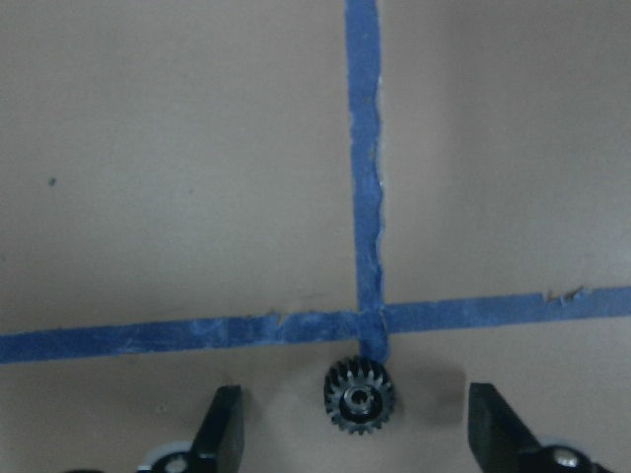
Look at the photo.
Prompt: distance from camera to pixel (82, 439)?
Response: About 15.0 centimetres

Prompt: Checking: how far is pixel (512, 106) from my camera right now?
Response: About 13.7 centimetres

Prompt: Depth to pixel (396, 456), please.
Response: About 15.5 centimetres

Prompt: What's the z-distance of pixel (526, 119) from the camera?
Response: About 13.8 centimetres

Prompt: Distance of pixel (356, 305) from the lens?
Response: About 14.6 centimetres

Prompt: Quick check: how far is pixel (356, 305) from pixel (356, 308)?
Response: About 0.1 centimetres

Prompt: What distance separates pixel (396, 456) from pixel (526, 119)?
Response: About 11.7 centimetres

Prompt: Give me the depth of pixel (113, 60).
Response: About 13.1 centimetres

